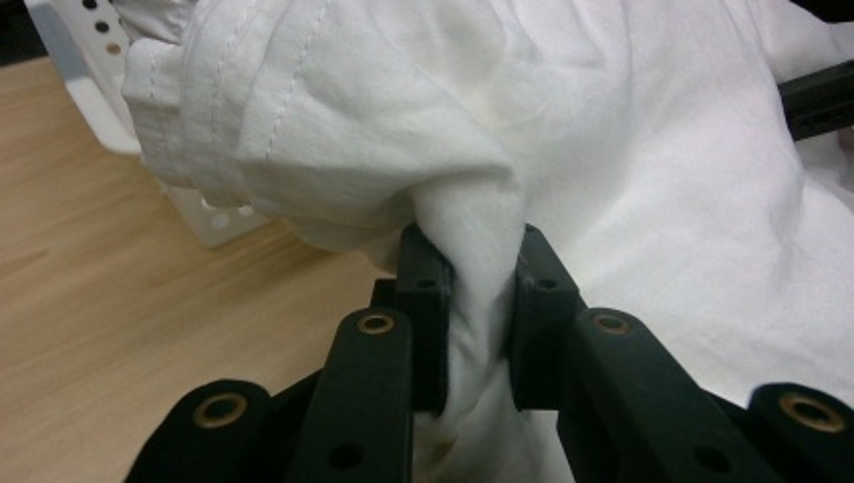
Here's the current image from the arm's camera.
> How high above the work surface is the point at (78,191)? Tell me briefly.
Its height is 0 cm.
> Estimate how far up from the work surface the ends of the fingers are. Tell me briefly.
The tips are 11 cm up.
